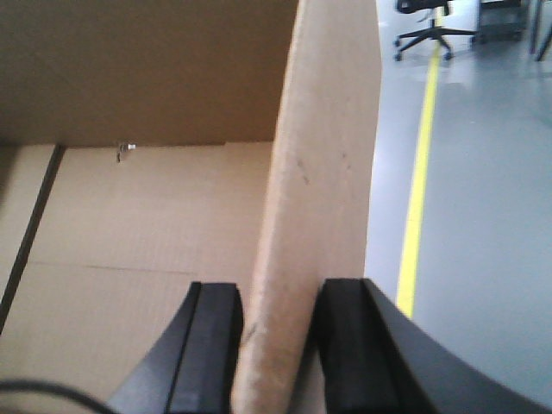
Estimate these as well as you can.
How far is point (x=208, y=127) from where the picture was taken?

The depth is 36.5 centimeters.

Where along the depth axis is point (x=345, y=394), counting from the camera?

I'd say 7.8 centimeters.

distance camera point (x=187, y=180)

Depth: 38.6 centimeters.

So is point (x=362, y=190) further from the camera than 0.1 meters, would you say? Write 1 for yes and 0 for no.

1

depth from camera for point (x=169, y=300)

Point (x=169, y=300) sits about 33.8 centimeters away.

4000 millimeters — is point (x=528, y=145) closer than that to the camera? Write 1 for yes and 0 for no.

1

